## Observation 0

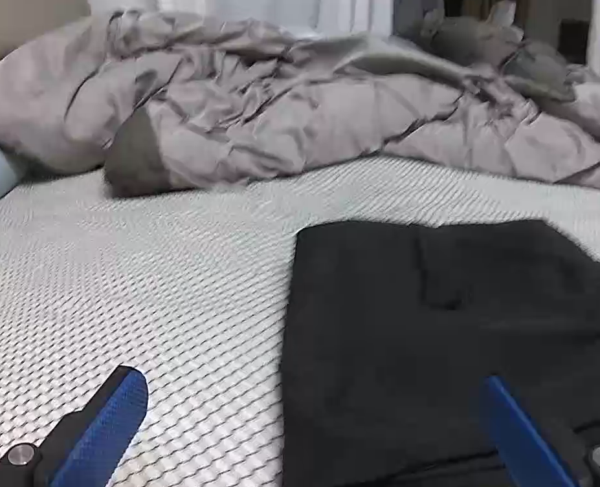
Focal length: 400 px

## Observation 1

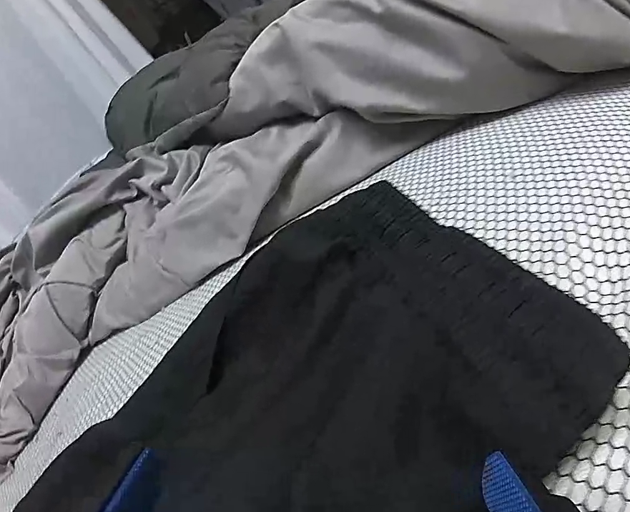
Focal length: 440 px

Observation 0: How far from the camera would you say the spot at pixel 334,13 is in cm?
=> I'd estimate 162.3 cm.
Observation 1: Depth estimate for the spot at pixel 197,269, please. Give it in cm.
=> Roughly 54.7 cm from the viewpoint.
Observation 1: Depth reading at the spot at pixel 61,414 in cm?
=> The camera is 54.2 cm from the spot at pixel 61,414.
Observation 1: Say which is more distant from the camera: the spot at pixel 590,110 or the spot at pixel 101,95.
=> I think the spot at pixel 101,95.
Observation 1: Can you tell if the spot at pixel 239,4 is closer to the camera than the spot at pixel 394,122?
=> no
